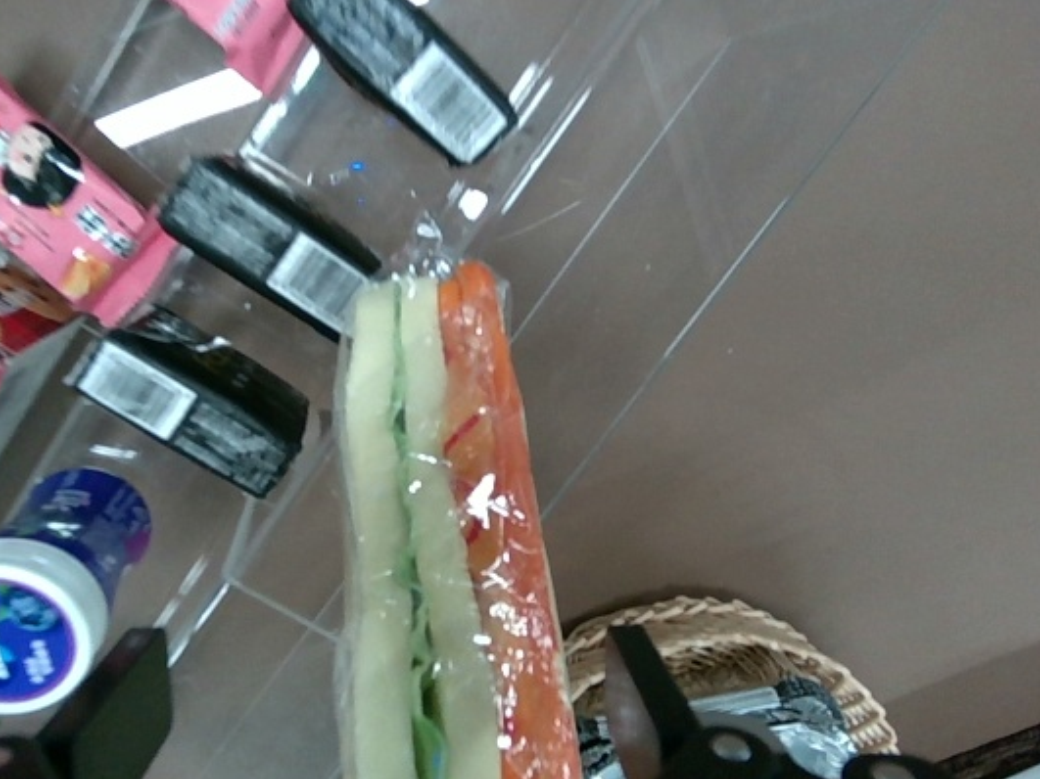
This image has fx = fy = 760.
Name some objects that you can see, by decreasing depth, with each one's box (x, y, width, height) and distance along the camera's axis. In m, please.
- wicker basket: [564, 597, 333, 157]; 0.424 m
- black snack package: [71, 307, 236, 190]; 0.245 m
- black snack package: [159, 157, 223, 184]; 0.232 m

